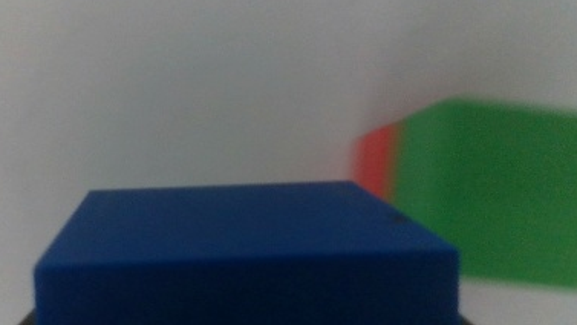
Tell me if the surface at (484,40) is farther away than the surface at (435,180). Answer yes or no.
Answer: yes
Can you estimate how far the surface at (435,180) is from the surface at (147,29)?
Answer: 0.144m
Estimate the distance from the camera to the surface at (440,170).
Answer: 0.202m
